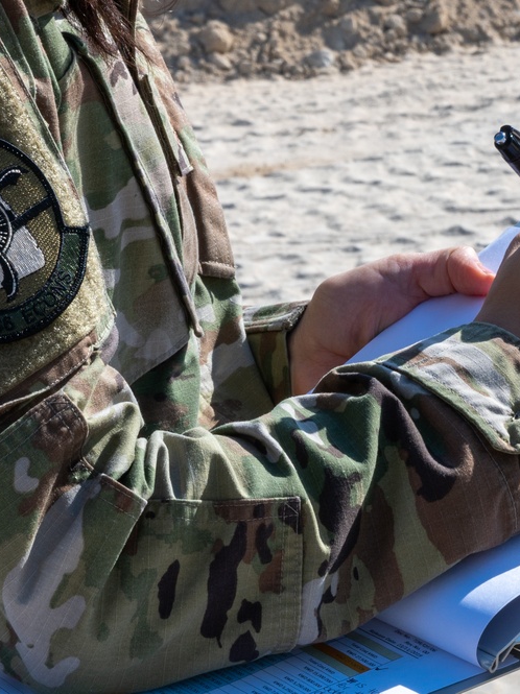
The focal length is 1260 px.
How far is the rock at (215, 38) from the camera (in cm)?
680.5
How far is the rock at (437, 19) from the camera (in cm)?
702.0
